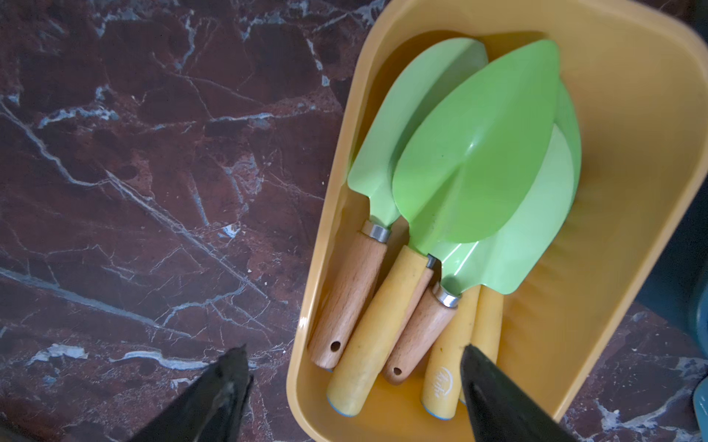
> Express the shovel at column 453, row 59's location in a fingertip-centered frame whose axes match the camera (x forward, y left, z up). Units: mm.
(27, -50, 125)
> In mm, what are the coordinates of the yellow handle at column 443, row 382 in a camera-aligned frame (x forward, y left, z up) whose origin is the gripper's fingertip point?
(74, -62, -54)
